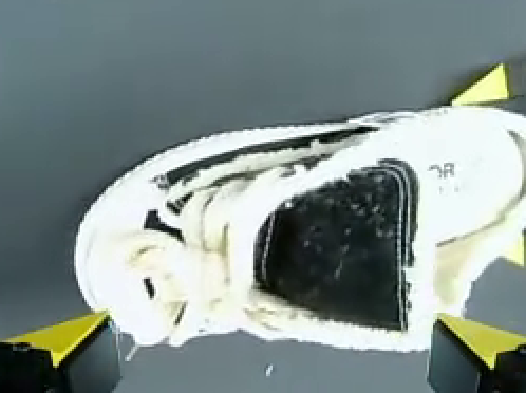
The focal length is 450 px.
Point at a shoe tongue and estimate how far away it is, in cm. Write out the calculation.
Position in the image: (336, 248)
Endpoints: (328, 317), (341, 180)
Size in the image = √((341 − 328)² + (317 − 180)²) = 138 px
Physical size ≈ 5.1 cm
Depth = focal length × physical size ÷ size in the image = 450 × 5.1 ÷ 138 = 16.6 cm
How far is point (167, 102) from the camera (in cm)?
25.0
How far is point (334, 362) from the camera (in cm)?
26.1
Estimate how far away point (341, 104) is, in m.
0.25
